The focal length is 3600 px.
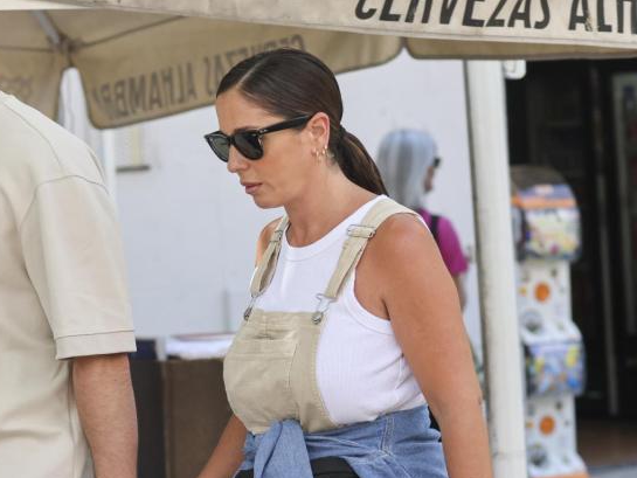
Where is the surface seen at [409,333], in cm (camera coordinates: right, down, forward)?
(14, 15, 557)

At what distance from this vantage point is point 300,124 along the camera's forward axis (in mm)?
5890

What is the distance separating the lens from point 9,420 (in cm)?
578

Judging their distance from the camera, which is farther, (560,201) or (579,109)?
(579,109)

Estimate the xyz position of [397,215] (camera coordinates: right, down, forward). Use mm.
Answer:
(126, -37, 5726)

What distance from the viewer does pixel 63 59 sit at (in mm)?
13629

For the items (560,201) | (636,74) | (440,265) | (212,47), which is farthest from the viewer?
(636,74)

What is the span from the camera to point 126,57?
12919 millimetres

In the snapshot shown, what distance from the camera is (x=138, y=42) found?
503 inches

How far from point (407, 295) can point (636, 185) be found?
19195mm

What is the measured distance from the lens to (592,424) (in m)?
25.3

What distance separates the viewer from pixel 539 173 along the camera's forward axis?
20.6 meters

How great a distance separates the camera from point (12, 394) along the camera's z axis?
5803 mm

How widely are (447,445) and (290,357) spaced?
1.03 feet

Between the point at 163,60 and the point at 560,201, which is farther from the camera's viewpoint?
the point at 560,201

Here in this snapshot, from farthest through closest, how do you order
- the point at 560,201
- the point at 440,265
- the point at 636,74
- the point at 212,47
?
the point at 636,74 > the point at 560,201 > the point at 212,47 > the point at 440,265

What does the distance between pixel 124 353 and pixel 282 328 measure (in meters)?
0.31

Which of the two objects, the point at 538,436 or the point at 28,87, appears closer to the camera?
the point at 28,87

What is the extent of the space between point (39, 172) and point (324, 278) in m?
0.51

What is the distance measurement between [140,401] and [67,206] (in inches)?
176

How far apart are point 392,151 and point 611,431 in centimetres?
1078

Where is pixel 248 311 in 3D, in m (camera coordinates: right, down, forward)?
(-0.12, 0.12, 6.00)

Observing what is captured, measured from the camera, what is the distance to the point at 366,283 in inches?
224
